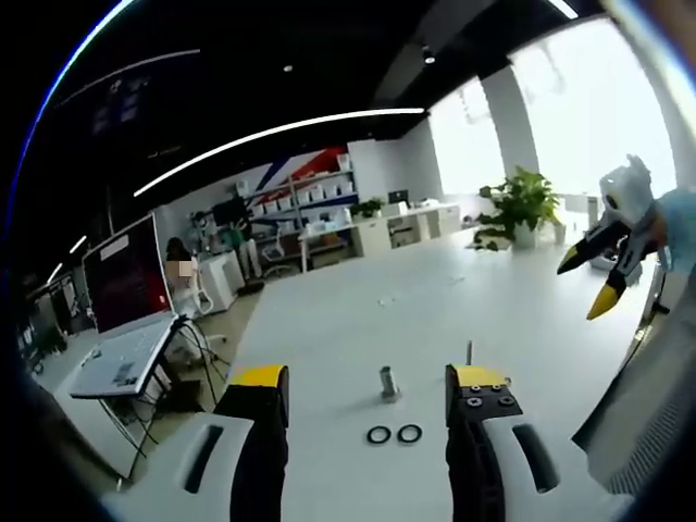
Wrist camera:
In this image, which is closer: point x=176, y=344 or point x=527, y=426?
point x=527, y=426

point x=302, y=412 further from lens than point x=468, y=430
Write 1 for yes and 0 for no.
1

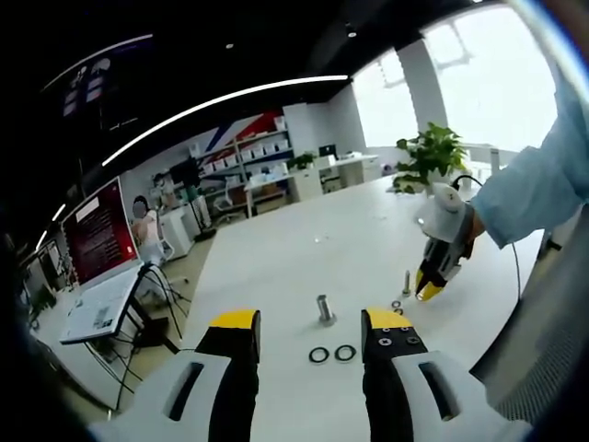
In this image, which is closer: point x=376, y=170 or point x=152, y=316?
point x=152, y=316

point x=336, y=127 further from lens than point x=470, y=252
Write 1 for yes and 0 for no.
1

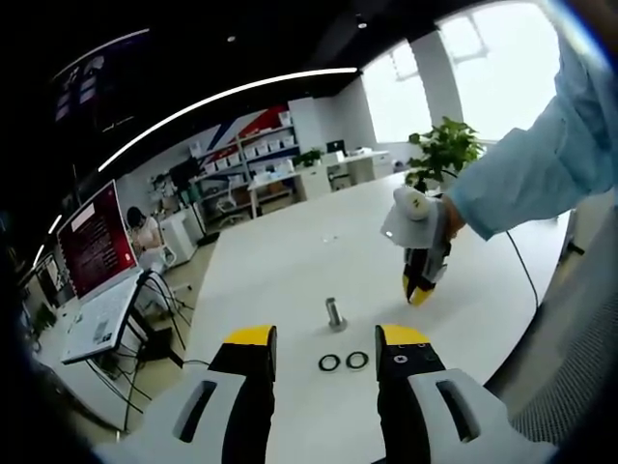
In this image, which is closer: point x=495, y=268 or point x=231, y=211?
point x=495, y=268

point x=367, y=291 further from lens than point x=237, y=145
Write 1 for yes and 0 for no.
0

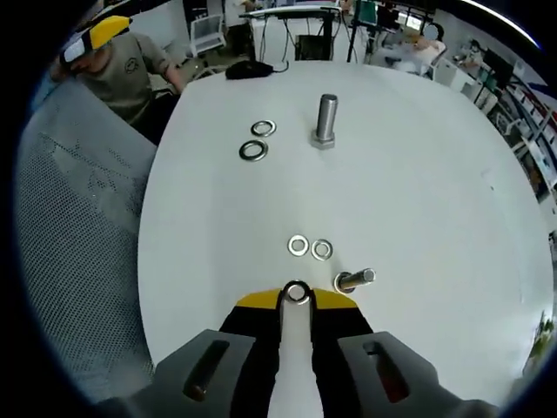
In this image, which is closer: point x=365, y=194 or point x=389, y=252?
point x=389, y=252

point x=191, y=257 further from lens than point x=208, y=136
Write 1 for yes and 0 for no.
0

